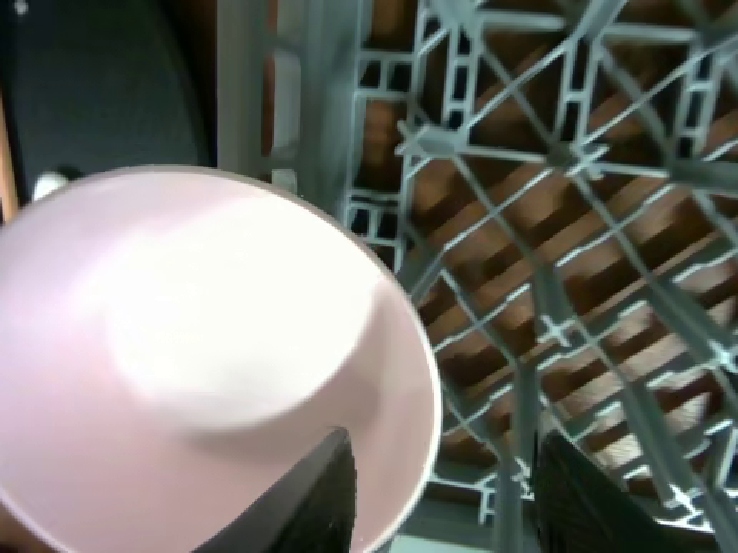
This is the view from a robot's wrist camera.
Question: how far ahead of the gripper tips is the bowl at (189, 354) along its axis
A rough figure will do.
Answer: 5 cm.

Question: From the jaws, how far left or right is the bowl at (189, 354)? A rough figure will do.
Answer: 8 cm left.

